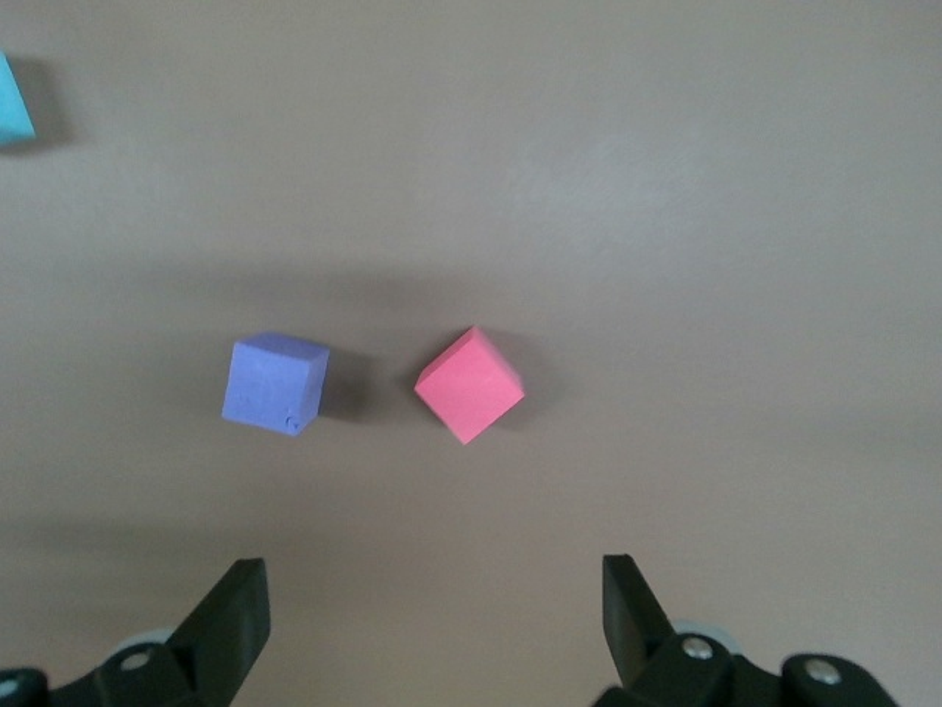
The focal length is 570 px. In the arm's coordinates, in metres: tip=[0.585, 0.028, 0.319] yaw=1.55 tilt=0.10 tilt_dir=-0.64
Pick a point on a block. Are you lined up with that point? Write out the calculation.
Block: at (468, 386)
Going straight down, the gripper lands at: (476, 366)
Error right in the picture ≈ -0.007 m
Error up in the picture ≈ -0.015 m
Picture right, in the arm's axes = (cos(yaw), sin(yaw)) = (cos(1.55), sin(1.55)) = (0.021, 1.000)
Picture up, in the arm's axes = (-sin(yaw), cos(yaw)) = (-1.000, 0.021)
Move = error right · picture right + error up · picture up = -0.007 · (0.021, 1.000) + (-0.015) · (-1.000, 0.021) = (0.015, -0.007) m
New position = tip + move = (0.585, 0.028) + (0.015, -0.007) = (0.600, 0.021) m
Length of the move = √(0.015² + (-0.007)²) = 0.017 m
Lined up (within 0.02 m)? 0.017 < 0.02, so yes
